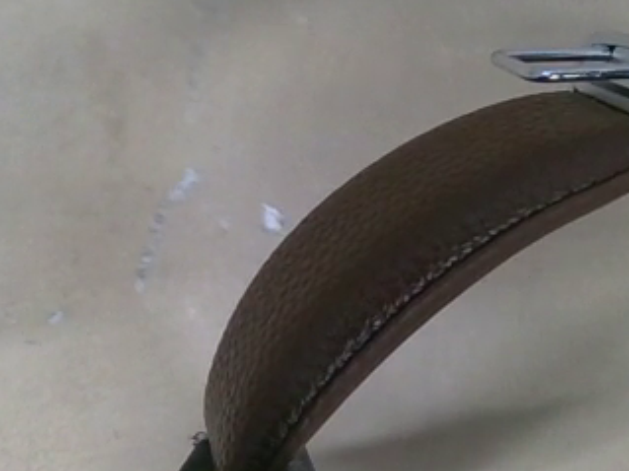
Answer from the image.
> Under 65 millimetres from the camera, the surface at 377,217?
Nope.
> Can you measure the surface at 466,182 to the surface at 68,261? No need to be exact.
106 millimetres.
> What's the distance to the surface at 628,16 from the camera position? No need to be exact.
208 millimetres.
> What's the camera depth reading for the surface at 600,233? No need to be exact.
223 millimetres.
